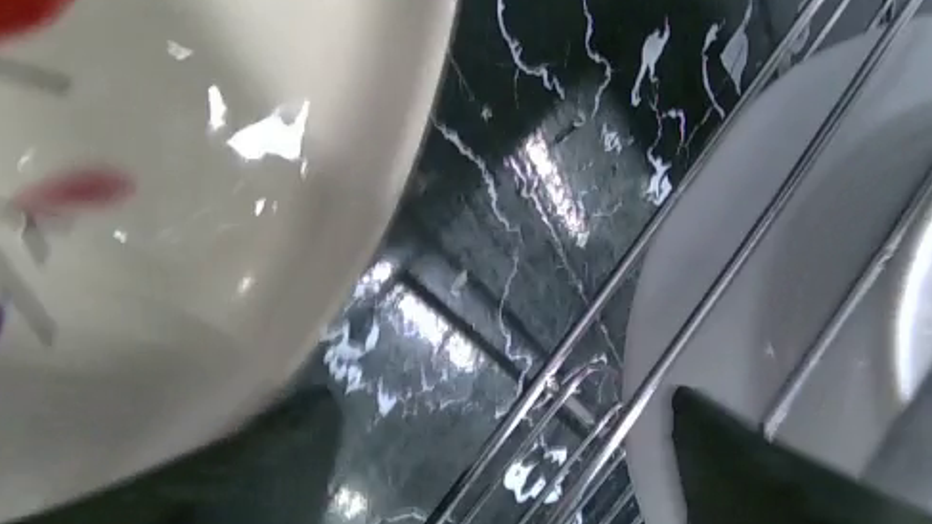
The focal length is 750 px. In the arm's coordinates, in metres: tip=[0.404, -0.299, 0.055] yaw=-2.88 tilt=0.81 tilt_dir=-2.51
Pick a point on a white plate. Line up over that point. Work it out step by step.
White plate: at (169, 44)
Spot straight below the gripper: (372, 308)
Error right in the picture ≈ -0.033 m
Error up in the picture ≈ 0.067 m
Picture right, in the arm's axes = (cos(yaw), sin(yaw)) = (cos(-2.88), sin(-2.88)) = (-0.966, -0.259)
Picture up, in the arm's axes = (-sin(yaw), cos(yaw)) = (0.259, -0.966)
Move = error right * picture right + error up * picture up = -0.033 * (-0.966, -0.259) + 0.067 * (0.259, -0.966) = (0.049, -0.056) m
Target = tip + move = (0.404, -0.299) + (0.049, -0.056) = (0.453, -0.355) m
Distance to move = sqrt(0.049^2 + (-0.056)^2) = 0.074 m
Lined up to begin with (within 0.02 m)? 0.074 >= 0.02, so no
